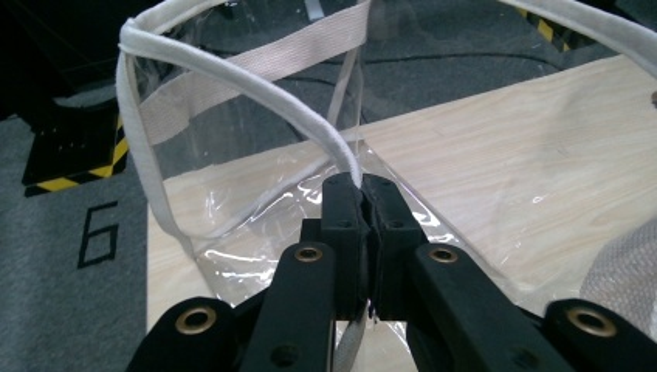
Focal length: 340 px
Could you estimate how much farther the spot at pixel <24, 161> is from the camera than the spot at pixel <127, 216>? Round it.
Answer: 16 centimetres
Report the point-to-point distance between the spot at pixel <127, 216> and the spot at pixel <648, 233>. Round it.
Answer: 121 centimetres
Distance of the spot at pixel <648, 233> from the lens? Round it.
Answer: 28 centimetres
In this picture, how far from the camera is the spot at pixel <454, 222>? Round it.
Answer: 30 centimetres
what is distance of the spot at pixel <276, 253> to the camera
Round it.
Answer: 30 centimetres
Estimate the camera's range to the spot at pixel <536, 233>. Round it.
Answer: 29 centimetres
